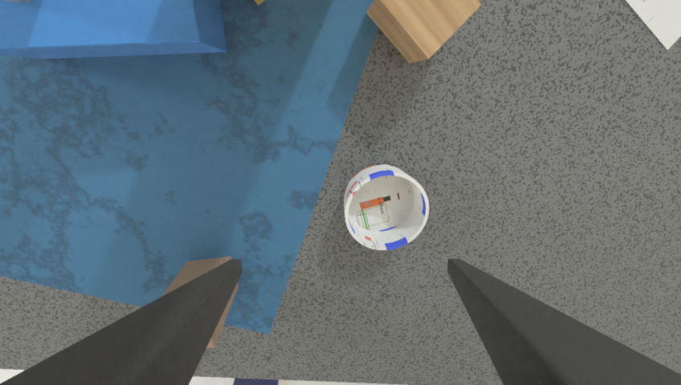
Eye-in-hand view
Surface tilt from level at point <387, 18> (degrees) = 90
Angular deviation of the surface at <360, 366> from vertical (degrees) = 90
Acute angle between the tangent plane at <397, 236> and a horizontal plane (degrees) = 86
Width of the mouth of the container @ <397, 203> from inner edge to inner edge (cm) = 5.0
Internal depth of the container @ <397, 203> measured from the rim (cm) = 2.1
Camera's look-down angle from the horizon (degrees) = 70
